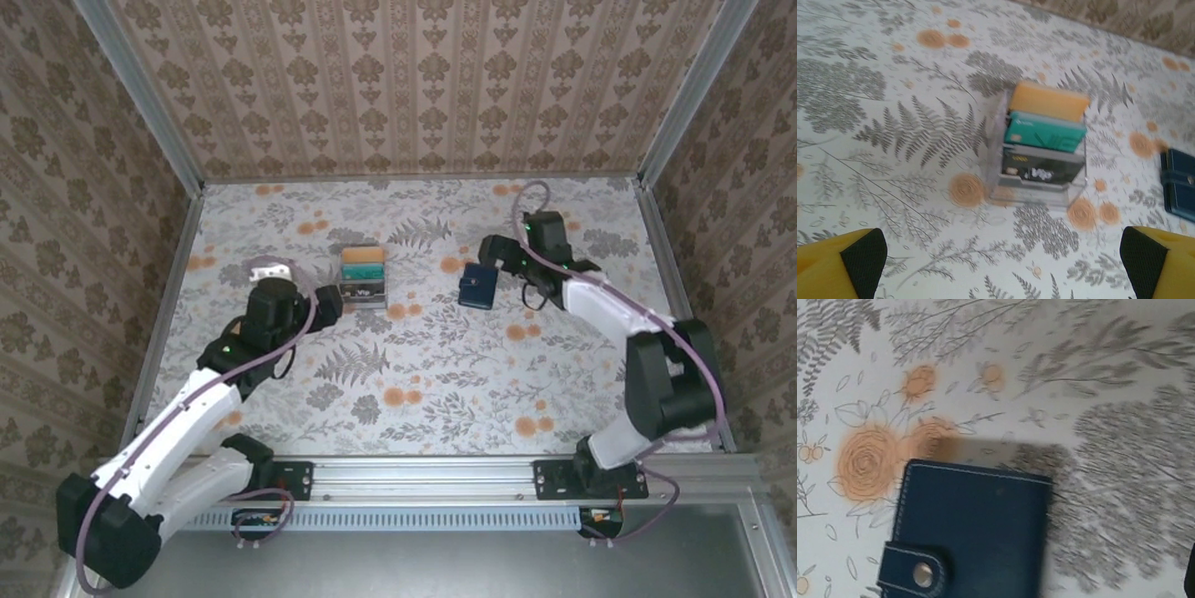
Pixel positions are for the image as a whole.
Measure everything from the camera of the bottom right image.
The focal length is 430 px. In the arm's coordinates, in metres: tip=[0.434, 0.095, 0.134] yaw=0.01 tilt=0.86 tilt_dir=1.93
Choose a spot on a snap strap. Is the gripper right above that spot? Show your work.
Snap strap: pixel (914, 570)
Going straight down, the gripper lands at: (1072, 561)
Offset right in the picture ≈ -0.068 m
Offset up in the picture ≈ -0.002 m
Picture right, in the arm's axes = (cos(yaw), sin(yaw)) = (cos(0.01), sin(0.01)) = (1.000, 0.010)
Picture up, in the arm's axes = (-sin(yaw), cos(yaw)) = (-0.010, 1.000)
Move = offset right * picture right + offset up * picture up = -0.068 * (1.000, 0.010) + (-0.002) * (-0.010, 1.000) = (-0.068, -0.003) m
Goal = tip + move = (0.434, 0.095) + (-0.068, -0.003) = (0.366, 0.092) m
Distance to move = sqrt((-0.068)^2 + (-0.003)^2) = 0.068 m
Lined up (within 0.02 m)? 0.068 >= 0.02, so no
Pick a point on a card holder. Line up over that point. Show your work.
Card holder: pixel (978, 534)
Going straight down, the gripper lands at: (1072, 561)
Offset right in the picture ≈ -0.038 m
Offset up in the picture ≈ 0.012 m
Picture right, in the arm's axes = (cos(yaw), sin(yaw)) = (cos(0.01), sin(0.01)) = (1.000, 0.010)
Picture up, in the arm's axes = (-sin(yaw), cos(yaw)) = (-0.010, 1.000)
Move = offset right * picture right + offset up * picture up = -0.038 * (1.000, 0.010) + 0.012 * (-0.010, 1.000) = (-0.038, 0.012) m
Goal = tip + move = (0.434, 0.095) + (-0.038, 0.012) = (0.396, 0.107) m
Distance to move = sqrt((-0.038)^2 + 0.012^2) = 0.040 m
Lined up before moving (within 0.02 m)? 0.040 >= 0.02, so no
